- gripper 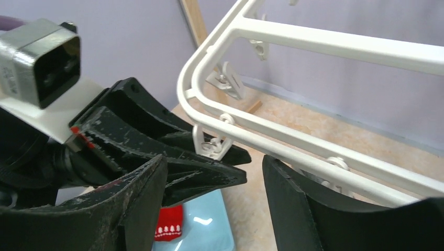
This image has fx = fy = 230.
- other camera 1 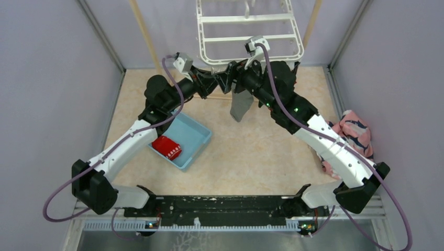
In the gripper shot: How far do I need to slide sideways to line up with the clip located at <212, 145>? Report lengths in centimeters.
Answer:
Left by 0.4 cm.
